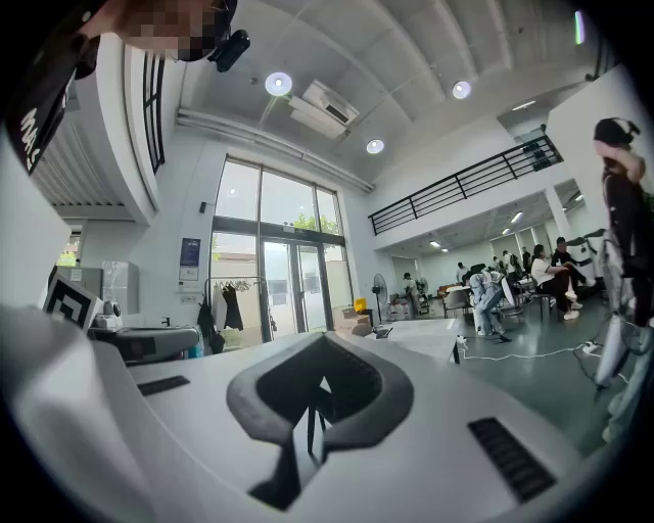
The photo places the spot at pixel (361, 196) at a depth of 5.35 m.
In camera coordinates, the spot at pixel (454, 149) has a depth of 2.96 m.
Of the spot at pixel (445, 299) and the spot at pixel (312, 227), the more distant from the viewpoint is the spot at pixel (312, 227).
The depth of the spot at pixel (195, 201) is 2.08 m.
From where the picture was taken, the spot at pixel (368, 273) is about 4.49 m away.
The distance of the spot at pixel (195, 201) from the spot at pixel (361, 196) is about 4.94 m.
The straight-line distance between the spot at pixel (454, 149) and the spot at pixel (445, 299) is 3.94 m.
The distance of the spot at pixel (322, 202) from the spot at pixel (368, 273) is about 2.53 m.
